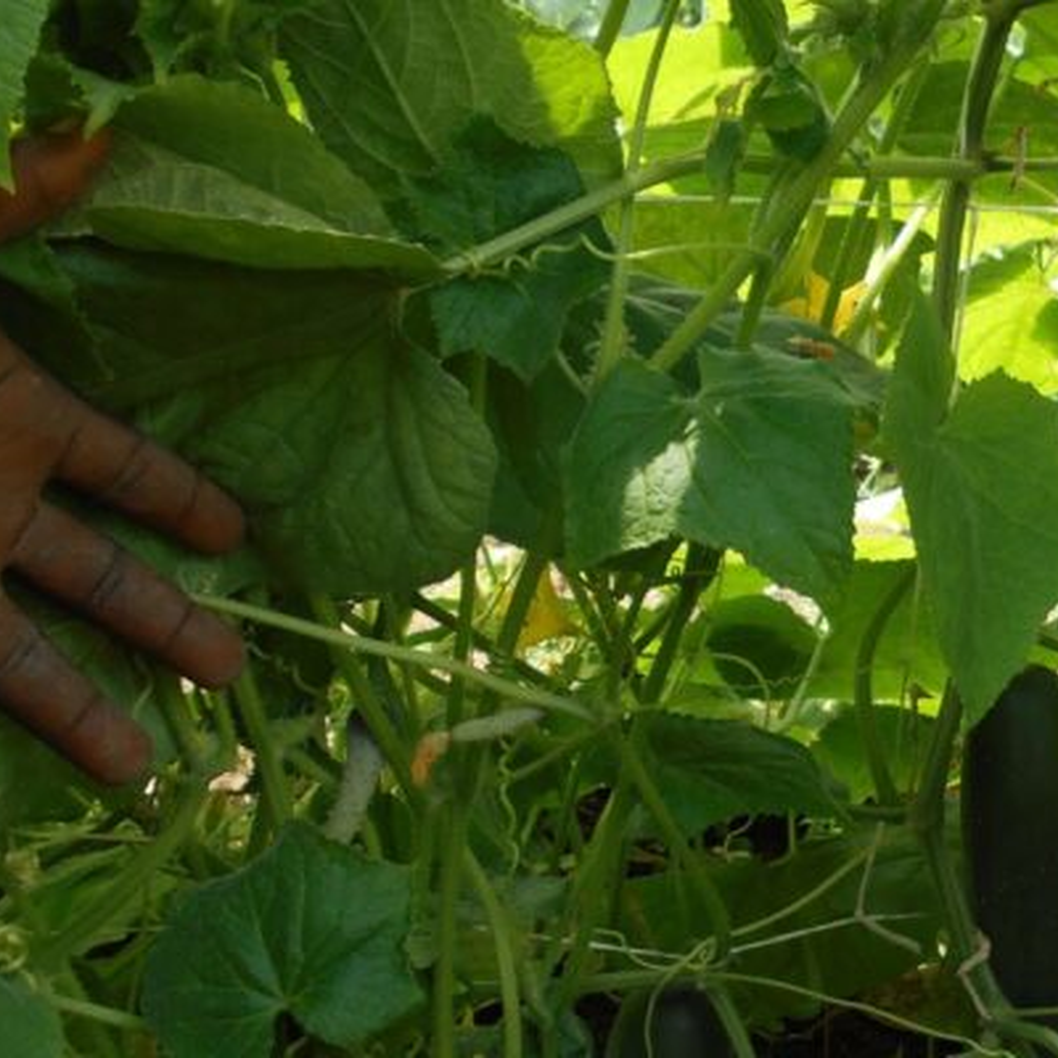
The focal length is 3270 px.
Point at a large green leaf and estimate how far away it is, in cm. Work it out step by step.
Position in the image: (289, 408)
Edges: (56, 249), (480, 535)
Apparent size = √((480 - 56)² + (535 - 249)²) = 511 px
Physical size ≈ 15.2 cm
Distance = focal length · physical size / apparent size = 3270 · 15.2 / 511 = 97.3 cm
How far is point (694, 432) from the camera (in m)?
0.939
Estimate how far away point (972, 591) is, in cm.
98.6
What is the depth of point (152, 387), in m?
0.958
